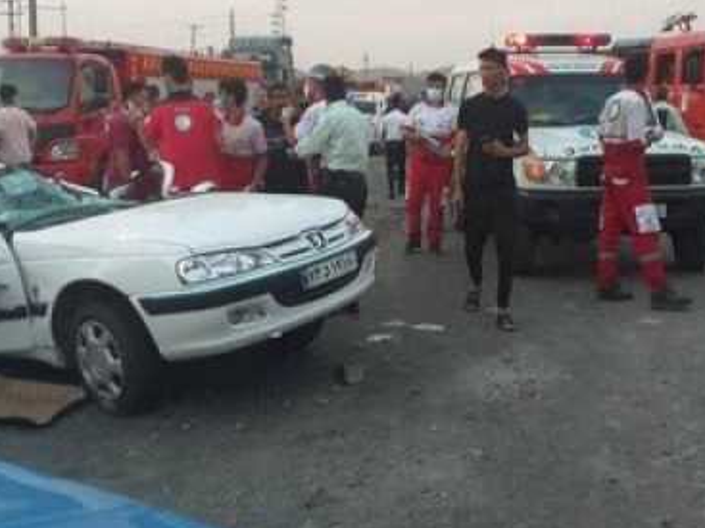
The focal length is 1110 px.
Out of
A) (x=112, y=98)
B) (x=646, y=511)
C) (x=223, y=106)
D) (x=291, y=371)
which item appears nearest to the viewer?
(x=646, y=511)

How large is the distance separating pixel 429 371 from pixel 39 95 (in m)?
9.88

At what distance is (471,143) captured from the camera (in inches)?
293

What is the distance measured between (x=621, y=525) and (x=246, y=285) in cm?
219

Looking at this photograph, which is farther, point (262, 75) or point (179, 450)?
point (262, 75)

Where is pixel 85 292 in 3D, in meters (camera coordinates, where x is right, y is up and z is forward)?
(-1.37, -0.15, 5.71)

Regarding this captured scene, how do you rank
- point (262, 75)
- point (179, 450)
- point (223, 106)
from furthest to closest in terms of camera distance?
point (262, 75) > point (223, 106) > point (179, 450)

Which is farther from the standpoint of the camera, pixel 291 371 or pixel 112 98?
pixel 112 98

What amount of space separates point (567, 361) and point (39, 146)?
376 inches

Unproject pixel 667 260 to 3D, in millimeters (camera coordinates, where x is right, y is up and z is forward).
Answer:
(2938, 37, 10342)

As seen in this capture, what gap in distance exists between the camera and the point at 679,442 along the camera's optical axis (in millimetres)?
5102

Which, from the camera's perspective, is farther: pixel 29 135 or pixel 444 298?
pixel 29 135

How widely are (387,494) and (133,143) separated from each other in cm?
725

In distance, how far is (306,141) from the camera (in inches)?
349

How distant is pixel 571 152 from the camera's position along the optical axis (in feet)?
30.0

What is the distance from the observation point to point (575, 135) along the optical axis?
32.0ft

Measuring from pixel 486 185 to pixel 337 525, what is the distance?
3.59m

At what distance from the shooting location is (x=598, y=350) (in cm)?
685

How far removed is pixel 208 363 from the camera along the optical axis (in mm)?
6776

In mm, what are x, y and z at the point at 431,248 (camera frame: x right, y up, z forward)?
(782, 154, 11023)

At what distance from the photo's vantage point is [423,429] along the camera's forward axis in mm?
5393

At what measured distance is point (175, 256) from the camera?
17.9 ft

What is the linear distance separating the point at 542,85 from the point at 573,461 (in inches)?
247
